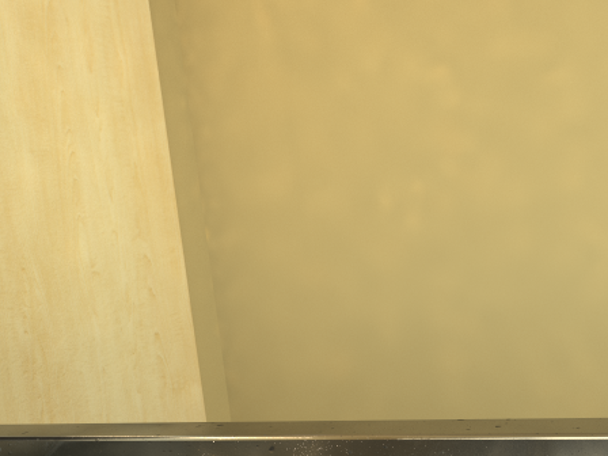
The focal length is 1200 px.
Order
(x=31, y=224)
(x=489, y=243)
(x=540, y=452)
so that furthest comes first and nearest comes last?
1. (x=489, y=243)
2. (x=31, y=224)
3. (x=540, y=452)

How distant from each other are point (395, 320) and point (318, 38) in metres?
1.07

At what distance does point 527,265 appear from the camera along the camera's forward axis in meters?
4.14

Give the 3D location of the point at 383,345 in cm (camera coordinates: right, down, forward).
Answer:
(29, 44, 445)

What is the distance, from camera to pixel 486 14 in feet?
13.5

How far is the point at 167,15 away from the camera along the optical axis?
469cm

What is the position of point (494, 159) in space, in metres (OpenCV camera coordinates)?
(0.66, -0.24, 4.16)

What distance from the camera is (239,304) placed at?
15.6 ft

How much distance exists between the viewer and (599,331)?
13.2 ft

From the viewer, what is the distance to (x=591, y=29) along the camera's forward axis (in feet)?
12.9

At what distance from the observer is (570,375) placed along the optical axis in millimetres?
4096

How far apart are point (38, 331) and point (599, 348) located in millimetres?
1853

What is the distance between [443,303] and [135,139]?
1.25m

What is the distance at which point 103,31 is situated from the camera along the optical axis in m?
4.34

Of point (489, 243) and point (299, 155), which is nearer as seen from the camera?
point (489, 243)

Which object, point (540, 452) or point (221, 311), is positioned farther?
point (221, 311)

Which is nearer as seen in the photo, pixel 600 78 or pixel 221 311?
pixel 600 78

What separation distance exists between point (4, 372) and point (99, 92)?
106cm

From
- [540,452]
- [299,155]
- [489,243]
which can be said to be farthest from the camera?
[299,155]

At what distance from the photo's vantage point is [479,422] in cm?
176

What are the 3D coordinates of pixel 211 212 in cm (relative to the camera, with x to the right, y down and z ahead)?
(-36, -6, 476)

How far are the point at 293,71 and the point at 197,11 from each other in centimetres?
47

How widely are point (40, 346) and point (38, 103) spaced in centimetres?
78
